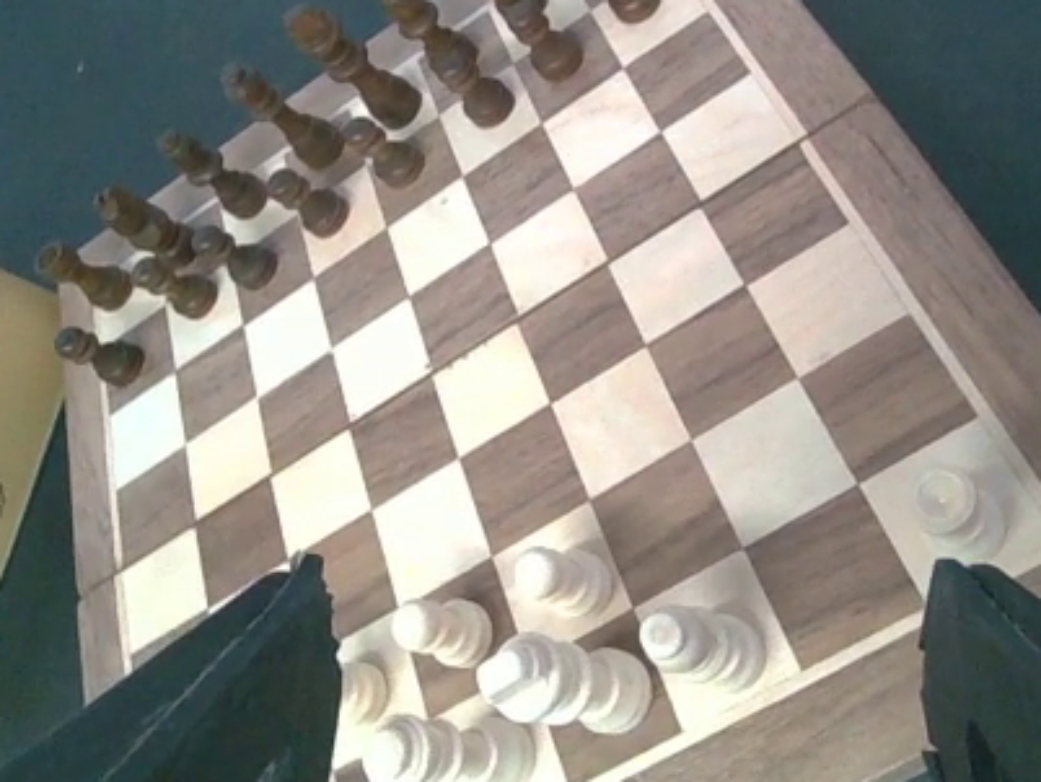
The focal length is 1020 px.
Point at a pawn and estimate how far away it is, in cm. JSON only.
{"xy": [112, 358], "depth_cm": 34.8}
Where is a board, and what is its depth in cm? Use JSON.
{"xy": [671, 324], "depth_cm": 26.7}
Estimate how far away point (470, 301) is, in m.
0.300
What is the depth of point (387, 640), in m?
0.267
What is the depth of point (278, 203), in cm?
35.8
